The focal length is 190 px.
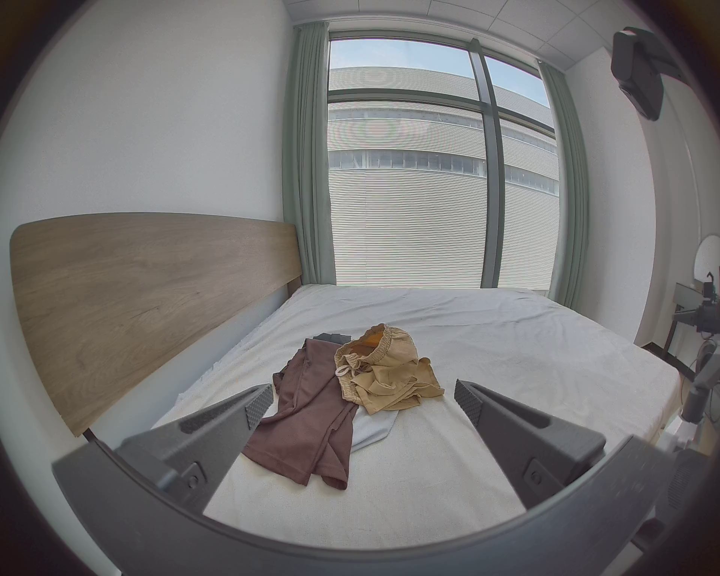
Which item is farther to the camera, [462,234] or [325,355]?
[462,234]

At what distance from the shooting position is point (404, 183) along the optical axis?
1433 mm

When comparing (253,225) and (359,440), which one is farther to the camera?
(253,225)

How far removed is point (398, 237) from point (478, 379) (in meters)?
1.253

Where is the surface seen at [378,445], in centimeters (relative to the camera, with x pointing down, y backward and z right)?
(31.6, -32.3, 3.7)

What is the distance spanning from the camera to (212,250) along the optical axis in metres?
0.580

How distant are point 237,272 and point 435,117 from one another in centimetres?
190.4

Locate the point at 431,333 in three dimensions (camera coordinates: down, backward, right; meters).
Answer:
(0.187, -0.770, 0.297)

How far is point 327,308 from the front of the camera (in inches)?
40.19

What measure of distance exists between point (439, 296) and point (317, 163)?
1262 millimetres

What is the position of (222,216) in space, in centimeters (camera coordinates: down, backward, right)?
(-27.8, -63.2, -53.3)

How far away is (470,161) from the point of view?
135.5 centimetres

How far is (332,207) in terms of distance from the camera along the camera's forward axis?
1.499 metres

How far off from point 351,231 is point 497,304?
119.1cm

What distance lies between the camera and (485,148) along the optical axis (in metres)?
1.311

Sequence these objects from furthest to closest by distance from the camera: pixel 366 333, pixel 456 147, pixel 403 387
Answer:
pixel 456 147 → pixel 366 333 → pixel 403 387

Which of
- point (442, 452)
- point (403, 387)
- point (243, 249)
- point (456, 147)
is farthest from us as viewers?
point (456, 147)

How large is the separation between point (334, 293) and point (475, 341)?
2.942 feet

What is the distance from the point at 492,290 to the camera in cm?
137.3

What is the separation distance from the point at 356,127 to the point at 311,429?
189.9cm

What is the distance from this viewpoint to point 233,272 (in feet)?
2.289

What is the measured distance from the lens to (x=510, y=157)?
1.231 metres

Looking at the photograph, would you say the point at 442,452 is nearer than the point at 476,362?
Yes
